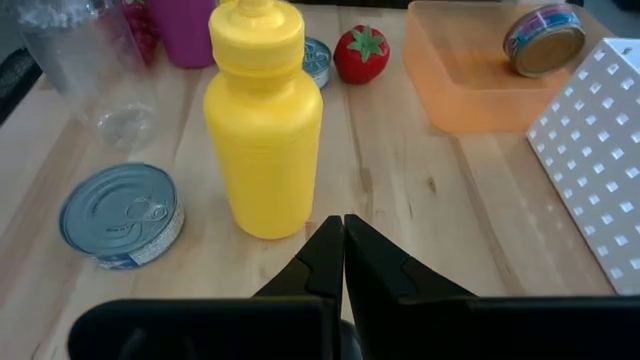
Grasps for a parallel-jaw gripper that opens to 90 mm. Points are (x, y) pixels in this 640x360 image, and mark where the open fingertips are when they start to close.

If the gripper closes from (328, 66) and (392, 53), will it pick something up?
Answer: Yes

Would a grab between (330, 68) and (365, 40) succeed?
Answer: Yes

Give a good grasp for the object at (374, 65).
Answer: [[325, 53], [395, 65]]

